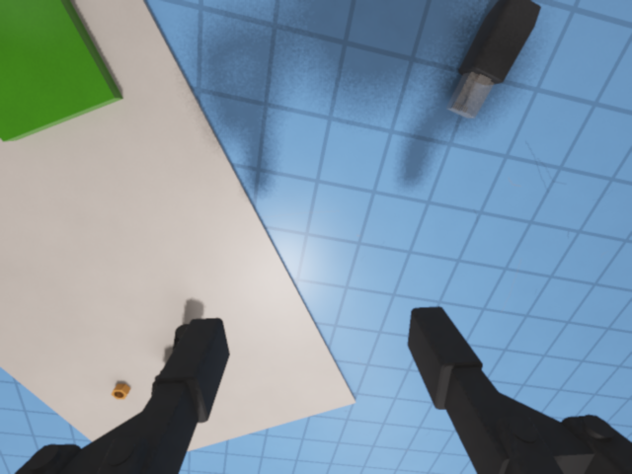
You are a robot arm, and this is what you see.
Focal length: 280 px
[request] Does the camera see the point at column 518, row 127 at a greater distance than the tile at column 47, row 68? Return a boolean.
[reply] True
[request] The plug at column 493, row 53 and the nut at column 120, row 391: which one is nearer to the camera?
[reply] The plug.
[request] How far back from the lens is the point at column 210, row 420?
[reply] 21.5 cm.
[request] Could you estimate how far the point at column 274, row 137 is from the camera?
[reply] 13.5 cm.
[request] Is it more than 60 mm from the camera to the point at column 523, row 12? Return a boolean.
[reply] True
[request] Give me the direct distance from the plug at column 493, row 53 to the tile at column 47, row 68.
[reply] 18.0 cm.
